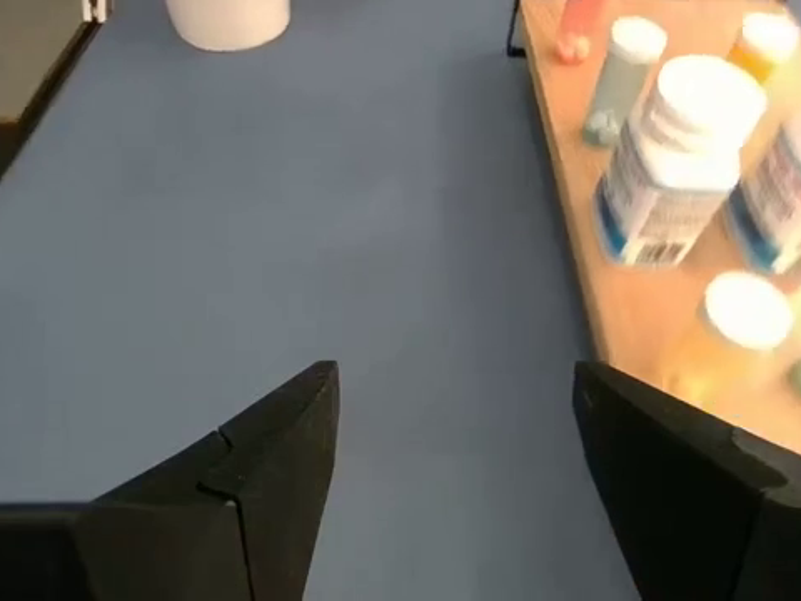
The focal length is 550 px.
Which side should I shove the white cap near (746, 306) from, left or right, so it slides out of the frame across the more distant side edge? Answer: right
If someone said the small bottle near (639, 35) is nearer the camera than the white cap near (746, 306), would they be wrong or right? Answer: wrong
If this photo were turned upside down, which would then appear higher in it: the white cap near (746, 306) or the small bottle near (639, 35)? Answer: the white cap
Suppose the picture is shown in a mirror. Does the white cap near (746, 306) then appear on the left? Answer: yes
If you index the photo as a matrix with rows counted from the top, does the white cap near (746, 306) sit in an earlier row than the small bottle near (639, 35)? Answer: no
